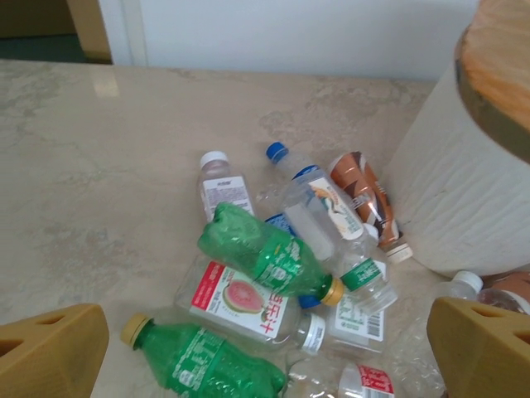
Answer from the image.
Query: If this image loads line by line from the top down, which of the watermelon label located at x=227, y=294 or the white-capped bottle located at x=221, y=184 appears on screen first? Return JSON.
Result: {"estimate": "the white-capped bottle"}
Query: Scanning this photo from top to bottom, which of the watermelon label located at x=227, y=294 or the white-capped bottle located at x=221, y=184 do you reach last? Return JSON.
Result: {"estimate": "the watermelon label"}
